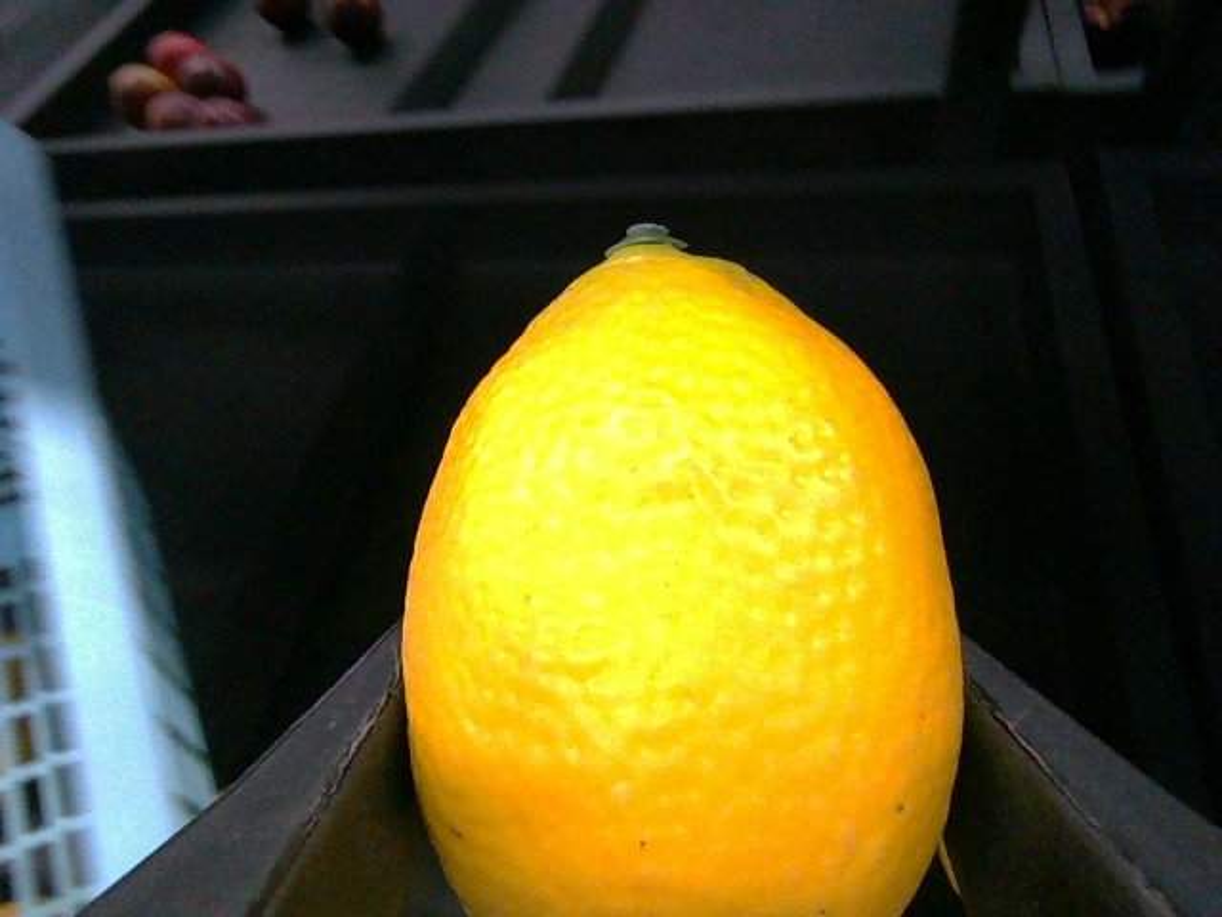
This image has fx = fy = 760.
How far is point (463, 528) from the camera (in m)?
0.070
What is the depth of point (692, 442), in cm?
6.5
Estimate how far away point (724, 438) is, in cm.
6.6
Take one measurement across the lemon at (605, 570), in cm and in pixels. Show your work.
Physical size ≈ 5.2 cm
Endpoints: (409, 570), (948, 570)
Apparent size = 948 - 409 = 539 px
